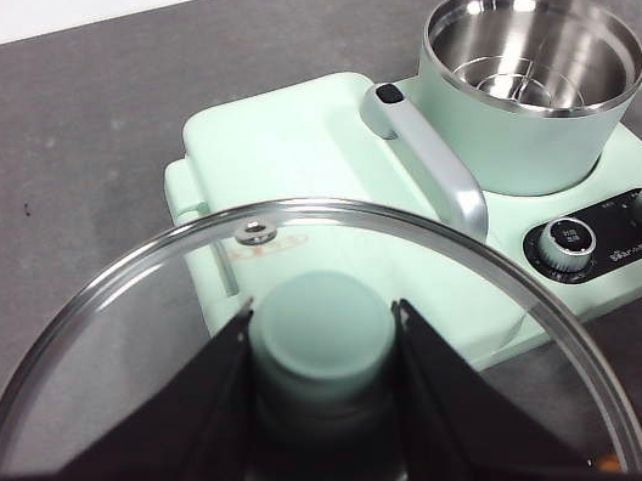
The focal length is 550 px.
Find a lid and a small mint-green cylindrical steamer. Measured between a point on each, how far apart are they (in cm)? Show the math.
Lid: at (142, 317), depth ≈ 17.2 cm
Small mint-green cylindrical steamer: at (531, 73), depth ≈ 48.0 cm
Offset in the image plane ≈ 27.5 cm
Depth offset = 48.0 - 17.2 = 30.8 cm
Total distance = √(offset in the image plane² + depth offset²) = √(27.5² + 30.8²) = 41.3 cm
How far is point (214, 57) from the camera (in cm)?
63.8
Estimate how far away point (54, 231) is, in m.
0.475
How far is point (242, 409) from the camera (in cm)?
9.5
